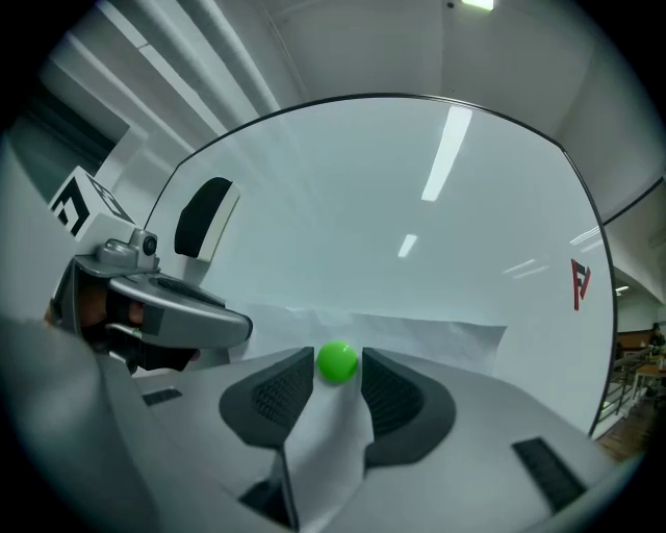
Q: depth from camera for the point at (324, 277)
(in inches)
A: It's 5.1in away.
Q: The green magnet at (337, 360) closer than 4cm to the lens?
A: no
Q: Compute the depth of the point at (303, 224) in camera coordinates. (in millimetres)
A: I'd estimate 149mm.
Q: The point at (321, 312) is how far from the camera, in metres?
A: Close to 0.121m.
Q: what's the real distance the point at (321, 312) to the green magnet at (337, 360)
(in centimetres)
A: I get 4.0cm.
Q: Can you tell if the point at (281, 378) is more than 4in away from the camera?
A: no
